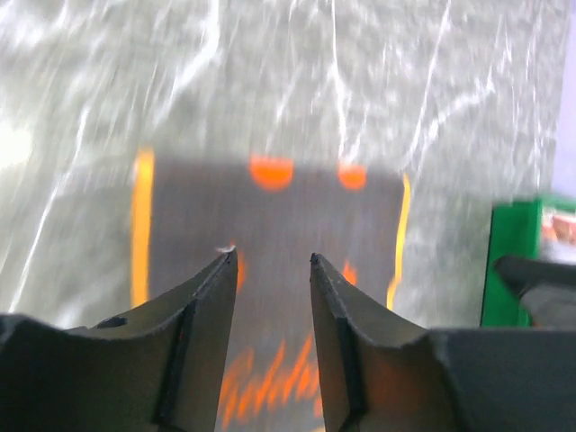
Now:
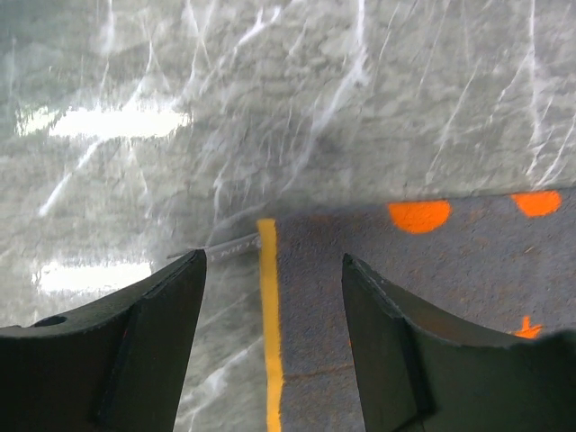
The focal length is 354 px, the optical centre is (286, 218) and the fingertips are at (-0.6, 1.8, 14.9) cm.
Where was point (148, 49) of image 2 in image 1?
out of view
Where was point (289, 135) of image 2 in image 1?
[152, 91]
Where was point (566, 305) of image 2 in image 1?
[372, 260]
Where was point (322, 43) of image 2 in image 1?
[183, 24]
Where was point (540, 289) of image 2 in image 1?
[354, 247]
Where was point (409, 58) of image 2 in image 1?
[251, 52]
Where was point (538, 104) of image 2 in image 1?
[342, 108]
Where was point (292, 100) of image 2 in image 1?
[156, 64]
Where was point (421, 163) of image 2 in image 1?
[262, 135]
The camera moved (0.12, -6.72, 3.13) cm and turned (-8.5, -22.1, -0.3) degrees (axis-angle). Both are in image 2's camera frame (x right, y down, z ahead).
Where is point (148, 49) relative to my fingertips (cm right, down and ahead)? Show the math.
In image 1: out of view, so can't triangulate
Estimated depth ≈ 16.4 cm
Right of the camera = (x - centre x) * depth / focal length = (148 - 286) * 16.4 / 354 = -6.4 cm
Down from the camera = (y - centre y) * depth / focal length = (49 - 218) * 16.4 / 354 = -7.8 cm
Offset = (right, down, depth) - fingertips = (-6.4, -7.8, 16.4) - (-0.6, 1.8, 14.9) = (-5.8, -9.6, 1.5) cm
If I closed now, would that point be between the fingertips? no
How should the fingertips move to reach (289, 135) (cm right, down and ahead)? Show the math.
In image 1: (152, 91)
Lens distortion: small
Corrected for the turn = (152, 91) rotated by (8.5, 22.1, 0.3) degrees = (292, 38)
Parallax in y = 38 - 135 = -97 px
Pixels from centre = 38 - 218 = -180 px
Depth = (focal length * move down - pixels from centre * move ahead) / parallax = (354 * (-6.72) - (-180) * 3.13) / (-97) = (-2378.88 - (-563.4)) / (-97) = -1815.48 / (-97) = 18.7 cm
Right of the camera = (x - centre x) * depth / focal length = (289 - 286) * 18.7 / 354 = 0.2 cm
Down from the camera = (y - centre y) * depth / focal length = (135 - 218) * 18.7 / 354 = -4.4 cm
Offset = (right, down, depth) - fingertips = (0.2, -4.4, 18.7) - (-0.6, 1.8, 14.9) = (0.8, -6.2, 3.8) cm
If I closed now, would that point be between the fingertips? no
